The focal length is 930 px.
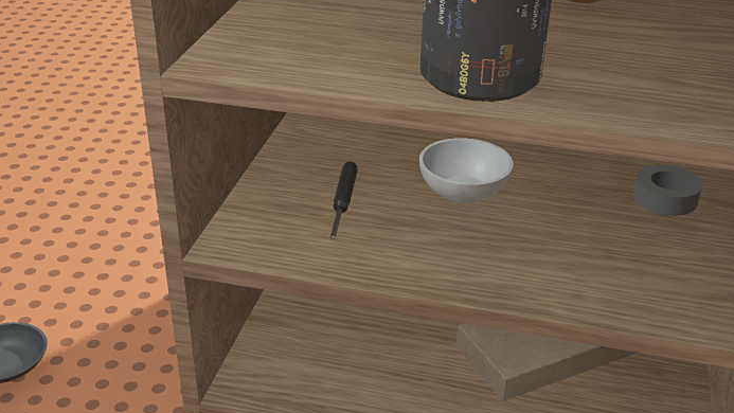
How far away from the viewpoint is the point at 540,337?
0.86 m

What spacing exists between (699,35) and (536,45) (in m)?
0.19

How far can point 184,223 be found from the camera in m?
0.73

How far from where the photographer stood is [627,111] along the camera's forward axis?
24.24 inches

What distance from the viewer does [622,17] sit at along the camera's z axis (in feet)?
2.49

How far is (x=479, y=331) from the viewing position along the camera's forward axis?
2.853 feet

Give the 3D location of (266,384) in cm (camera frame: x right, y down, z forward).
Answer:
(-9.2, 16.3, 84.5)

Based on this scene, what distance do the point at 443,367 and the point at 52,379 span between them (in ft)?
1.21

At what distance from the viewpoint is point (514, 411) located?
0.82 meters

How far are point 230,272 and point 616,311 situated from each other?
29.9cm

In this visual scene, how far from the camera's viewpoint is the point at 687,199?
796 millimetres

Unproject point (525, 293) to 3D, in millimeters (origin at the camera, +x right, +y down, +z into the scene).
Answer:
(122, 67, 707)

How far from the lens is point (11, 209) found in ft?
3.65

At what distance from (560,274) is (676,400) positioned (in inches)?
8.16
